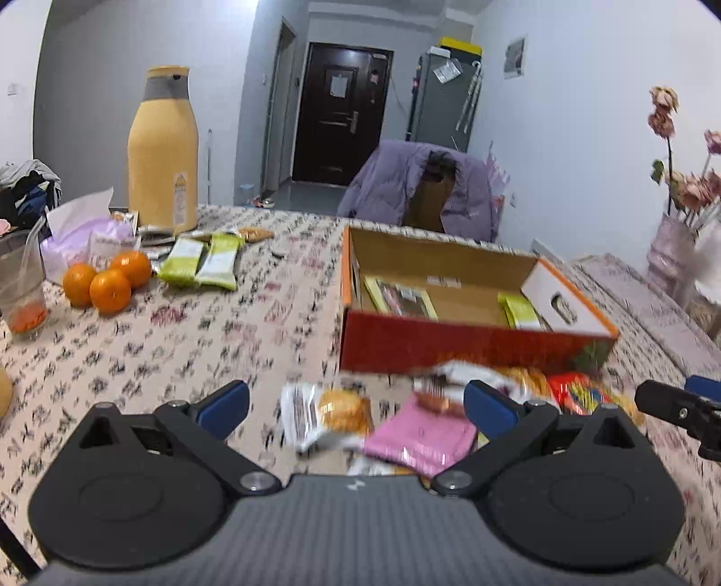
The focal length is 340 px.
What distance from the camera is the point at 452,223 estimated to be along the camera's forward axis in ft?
4.062

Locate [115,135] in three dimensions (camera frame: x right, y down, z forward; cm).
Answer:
(-225.9, -154.2, 225.2)

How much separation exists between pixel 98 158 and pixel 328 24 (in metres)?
3.419

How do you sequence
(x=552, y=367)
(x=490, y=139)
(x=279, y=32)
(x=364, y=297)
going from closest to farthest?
1. (x=552, y=367)
2. (x=364, y=297)
3. (x=490, y=139)
4. (x=279, y=32)

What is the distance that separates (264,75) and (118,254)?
3103 mm

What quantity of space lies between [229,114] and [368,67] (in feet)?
8.602

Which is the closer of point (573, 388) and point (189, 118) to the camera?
point (573, 388)

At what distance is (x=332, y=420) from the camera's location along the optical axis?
237mm

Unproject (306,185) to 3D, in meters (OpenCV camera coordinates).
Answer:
(-0.716, -1.630, 4.544)

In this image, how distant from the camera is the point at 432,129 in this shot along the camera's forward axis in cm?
278.4

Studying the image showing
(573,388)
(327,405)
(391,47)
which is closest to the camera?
(327,405)

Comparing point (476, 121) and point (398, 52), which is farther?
point (398, 52)

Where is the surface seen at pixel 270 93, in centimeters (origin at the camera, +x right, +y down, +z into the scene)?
(-92.2, -219.3, 301.7)

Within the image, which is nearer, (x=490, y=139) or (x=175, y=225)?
(x=175, y=225)

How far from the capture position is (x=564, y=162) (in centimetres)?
131.2

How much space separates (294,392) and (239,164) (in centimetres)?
285.7

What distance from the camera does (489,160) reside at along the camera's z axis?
2.283 m

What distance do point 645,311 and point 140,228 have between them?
102.7 cm

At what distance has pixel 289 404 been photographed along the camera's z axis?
0.244 m

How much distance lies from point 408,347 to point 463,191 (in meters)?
1.063

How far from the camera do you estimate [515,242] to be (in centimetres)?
181.9

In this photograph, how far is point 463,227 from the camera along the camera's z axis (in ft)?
4.057

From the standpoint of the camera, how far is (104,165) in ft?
7.806
